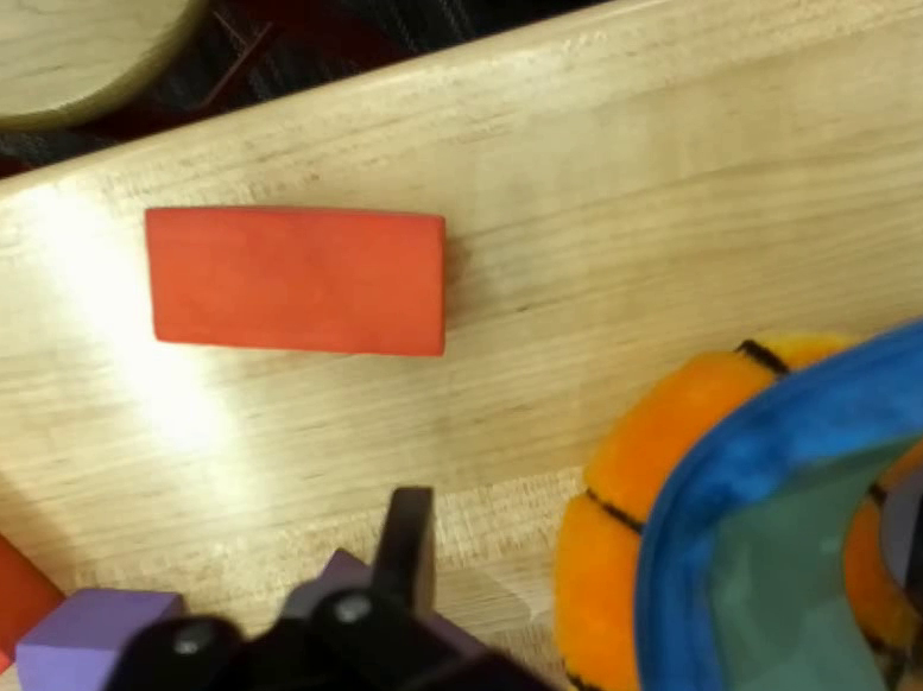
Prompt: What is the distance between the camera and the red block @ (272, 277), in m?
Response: It's 0.231 meters away.

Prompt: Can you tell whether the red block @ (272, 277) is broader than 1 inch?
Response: yes

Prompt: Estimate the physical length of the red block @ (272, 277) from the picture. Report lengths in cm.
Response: Estimated 7.8 centimeters.

